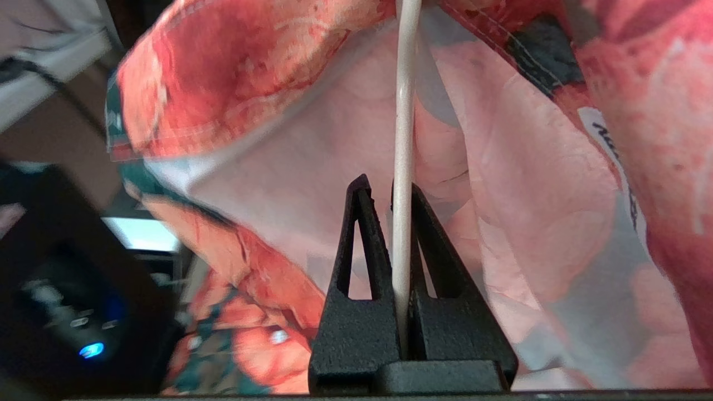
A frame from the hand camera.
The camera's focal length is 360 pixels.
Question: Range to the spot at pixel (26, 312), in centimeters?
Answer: 28.6 cm

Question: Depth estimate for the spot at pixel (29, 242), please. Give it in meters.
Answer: 0.281 m

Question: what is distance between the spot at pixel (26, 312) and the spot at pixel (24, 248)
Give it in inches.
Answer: 2.1 in

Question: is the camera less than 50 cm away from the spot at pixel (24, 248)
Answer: yep

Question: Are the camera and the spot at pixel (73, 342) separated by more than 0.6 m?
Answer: nope

